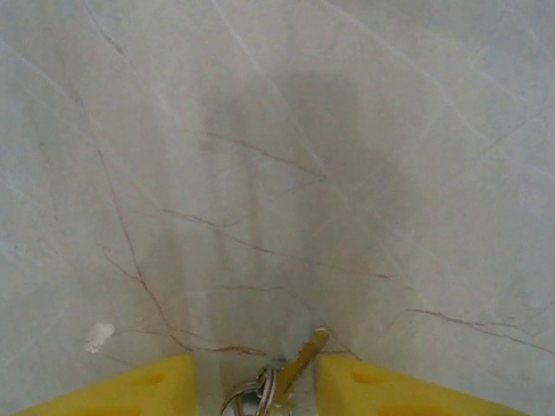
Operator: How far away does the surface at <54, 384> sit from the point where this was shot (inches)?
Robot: Around 3.7 in.
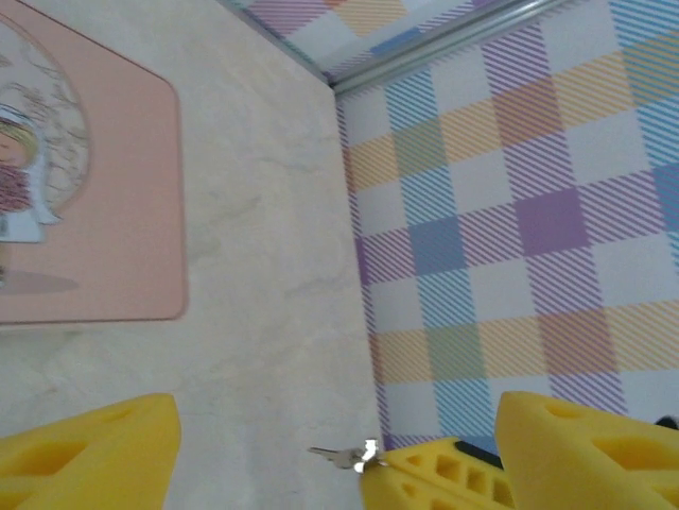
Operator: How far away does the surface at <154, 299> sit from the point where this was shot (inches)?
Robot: Around 10.2 in.
